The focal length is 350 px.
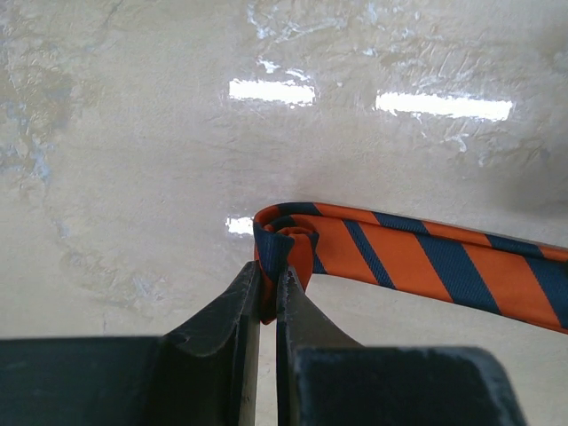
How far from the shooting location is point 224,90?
201mm

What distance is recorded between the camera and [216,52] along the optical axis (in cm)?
19.7

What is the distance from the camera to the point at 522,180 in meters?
0.181

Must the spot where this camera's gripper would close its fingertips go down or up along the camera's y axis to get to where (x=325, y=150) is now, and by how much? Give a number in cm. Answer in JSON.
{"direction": "up", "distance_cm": 6.2}

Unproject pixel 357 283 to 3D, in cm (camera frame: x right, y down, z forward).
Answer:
(4.1, 4.1, 21.1)

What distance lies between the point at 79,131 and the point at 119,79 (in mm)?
46

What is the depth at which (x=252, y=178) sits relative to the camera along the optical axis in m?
0.209

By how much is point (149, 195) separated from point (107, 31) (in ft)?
0.333

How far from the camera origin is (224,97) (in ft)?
0.661

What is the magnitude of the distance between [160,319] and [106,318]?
4.5cm

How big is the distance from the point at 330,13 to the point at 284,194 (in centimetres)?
10.1

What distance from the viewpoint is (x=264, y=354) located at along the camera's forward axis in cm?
23.5

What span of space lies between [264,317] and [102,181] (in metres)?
0.163

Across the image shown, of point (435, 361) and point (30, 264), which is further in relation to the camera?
point (30, 264)

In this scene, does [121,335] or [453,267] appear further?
[121,335]

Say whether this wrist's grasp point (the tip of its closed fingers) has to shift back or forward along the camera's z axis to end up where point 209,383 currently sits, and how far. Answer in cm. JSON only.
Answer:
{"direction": "back", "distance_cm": 9.1}

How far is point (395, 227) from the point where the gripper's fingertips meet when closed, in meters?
0.084

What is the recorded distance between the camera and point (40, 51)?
0.714 ft

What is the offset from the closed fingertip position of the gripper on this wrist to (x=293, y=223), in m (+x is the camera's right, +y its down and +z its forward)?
(0.010, -0.020, 0.052)

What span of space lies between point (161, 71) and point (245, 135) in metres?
0.064

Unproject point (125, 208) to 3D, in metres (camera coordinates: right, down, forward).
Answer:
(-0.110, -0.005, 0.231)

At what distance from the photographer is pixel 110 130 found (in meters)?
0.220

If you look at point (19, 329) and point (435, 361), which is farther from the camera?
point (19, 329)

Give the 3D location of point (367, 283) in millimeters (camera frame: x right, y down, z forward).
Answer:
(47, 41, 210)

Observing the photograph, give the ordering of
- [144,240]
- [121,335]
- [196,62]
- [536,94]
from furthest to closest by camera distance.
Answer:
[121,335], [144,240], [196,62], [536,94]

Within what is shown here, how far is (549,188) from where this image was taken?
179mm

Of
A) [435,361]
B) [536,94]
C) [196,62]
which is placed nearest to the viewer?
[435,361]
